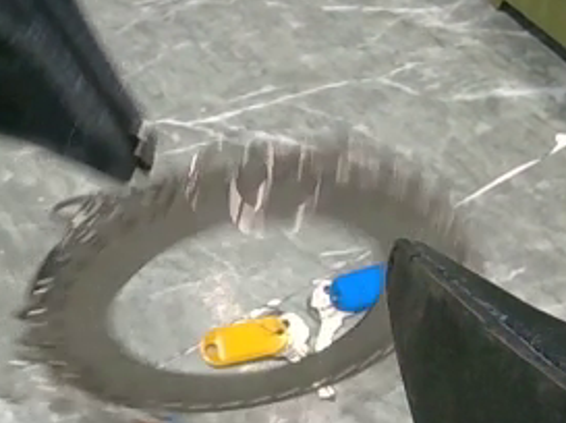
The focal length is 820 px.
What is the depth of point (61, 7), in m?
0.197
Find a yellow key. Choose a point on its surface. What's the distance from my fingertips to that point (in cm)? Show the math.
Where the fingertips would meet: at (149, 259), depth ≈ 14.9 cm
Yellow key: at (253, 339), depth ≈ 44.5 cm
Ahead = object depth − fingertip depth = 44.5 − 14.9 = 29.6 cm
Right of the fingertips ≈ 4.6 cm
Down from the fingertips ≈ 8.0 cm
Straight-line distance = √(ahead² + right² + down²) = √(29.6² + 4.6² + 8.0²) = 31.0 cm
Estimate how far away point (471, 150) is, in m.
0.501
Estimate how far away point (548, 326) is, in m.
0.100
